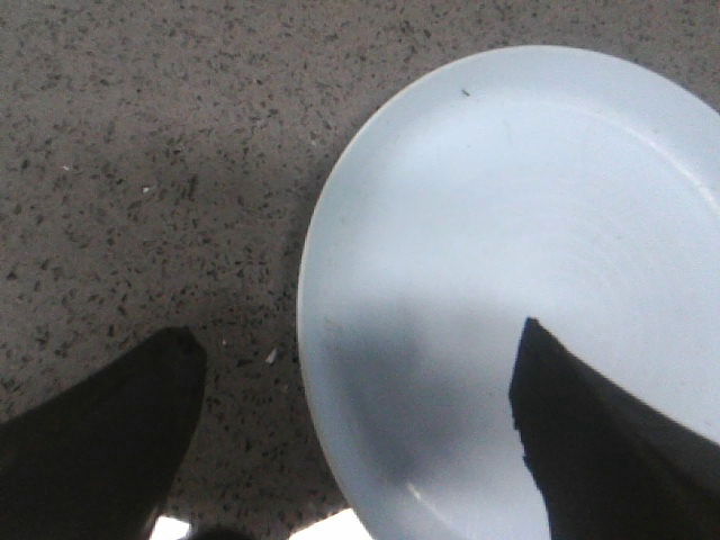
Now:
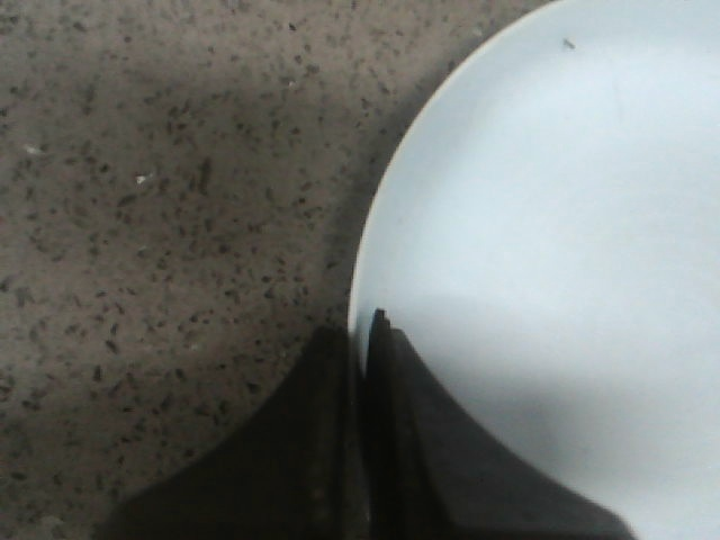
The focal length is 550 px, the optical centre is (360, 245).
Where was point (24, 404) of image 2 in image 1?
[56, 352]
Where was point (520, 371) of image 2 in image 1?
[434, 335]
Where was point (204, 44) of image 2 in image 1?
[194, 94]
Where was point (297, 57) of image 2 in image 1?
[262, 103]
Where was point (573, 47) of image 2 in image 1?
[468, 95]
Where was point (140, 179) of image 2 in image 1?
[145, 189]
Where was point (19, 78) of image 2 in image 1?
[58, 118]
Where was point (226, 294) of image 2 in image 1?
[208, 273]
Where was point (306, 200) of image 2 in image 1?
[268, 205]
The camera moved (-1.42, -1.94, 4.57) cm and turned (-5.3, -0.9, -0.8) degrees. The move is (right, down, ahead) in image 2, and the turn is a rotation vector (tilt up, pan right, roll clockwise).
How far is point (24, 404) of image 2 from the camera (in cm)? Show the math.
In image 1: (56, 352)
Lens distortion: small
Corrected for the turn = (56, 352) rotated by (5.3, 0.9, 0.8) degrees = (70, 295)
Disparity in y = 295 - 404 = -109 px
Pixels from centre = 295 - 245 = 50 px
Depth = (focal length * move down - pixels from centre * move ahead) / disparity = (550 * (-1.94) - 50 * 4.57) / (-109) = (-1067 - 228.5) / (-109) = -1295.5 / (-109) = 11.9 cm
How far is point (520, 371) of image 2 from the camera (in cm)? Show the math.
In image 1: (434, 335)
Lens distortion: small
Corrected for the turn = (434, 335) rotated by (5.3, 0.9, 0.8) degrees = (441, 285)
Disparity in y = 285 - 371 = -86 px
Pixels from centre = 285 - 245 = 40 px
Depth = (focal length * move down - pixels from centre * move ahead) / disparity = (550 * (-1.94) - 40 * 4.57) / (-86) = (-1067 - 182.8) / (-86) = -1249.8 / (-86) = 14.5 cm
